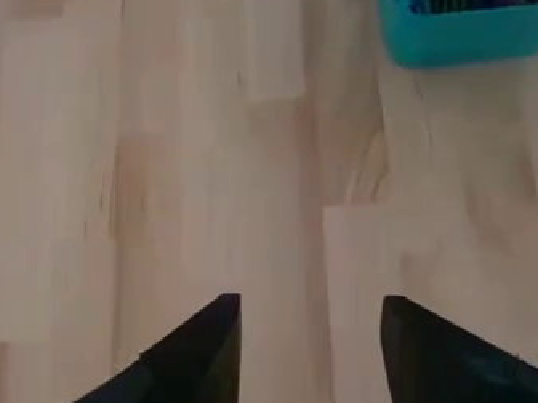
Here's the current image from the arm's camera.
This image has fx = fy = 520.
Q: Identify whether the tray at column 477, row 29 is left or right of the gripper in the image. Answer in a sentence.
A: That's right.
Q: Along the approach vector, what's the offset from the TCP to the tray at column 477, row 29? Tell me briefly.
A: 24.3 centimetres or so.
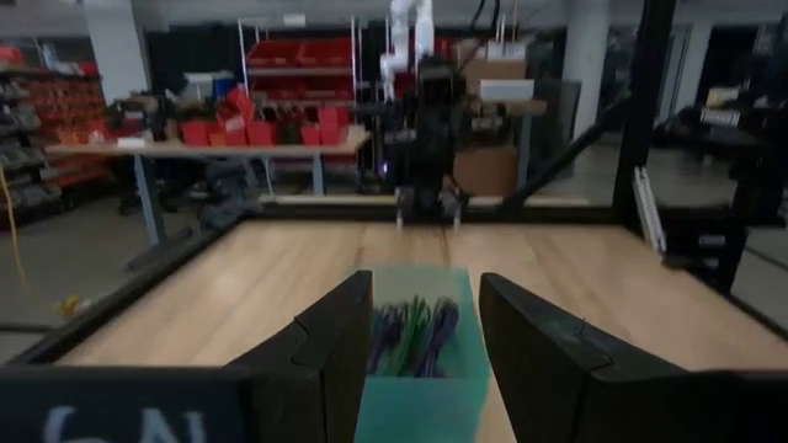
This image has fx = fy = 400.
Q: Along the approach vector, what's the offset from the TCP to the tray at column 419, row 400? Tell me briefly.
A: 11.2 centimetres or so.
